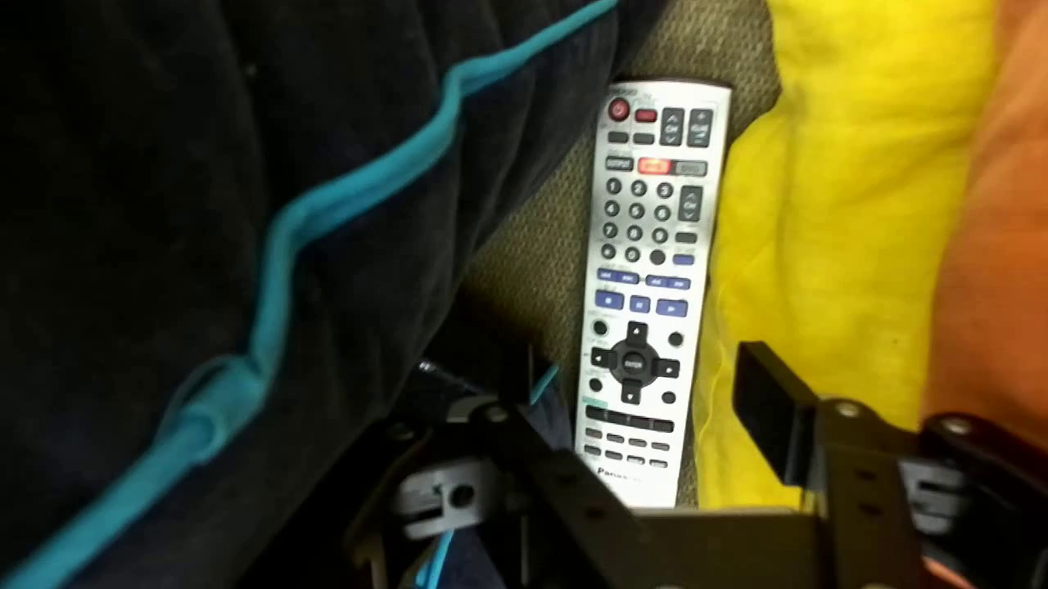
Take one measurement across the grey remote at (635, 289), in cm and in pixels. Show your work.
True size ≈ 5.0 cm
Edges: (585, 283), (704, 299)
Size in pixels = √((704 - 585)² + (299 - 283)²) = 120 px
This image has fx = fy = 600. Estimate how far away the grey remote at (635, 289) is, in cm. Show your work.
Depth = focal length × true size / size in pixels = 600 × 5.0 / 120 = 25.0 cm
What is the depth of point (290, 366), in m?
0.084
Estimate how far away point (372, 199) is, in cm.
10.1
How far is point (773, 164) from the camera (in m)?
0.222
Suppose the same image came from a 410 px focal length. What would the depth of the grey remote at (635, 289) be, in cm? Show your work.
Depth = focal length × true size / size in pixels = 410 × 5.0 / 120 = 17.1 cm
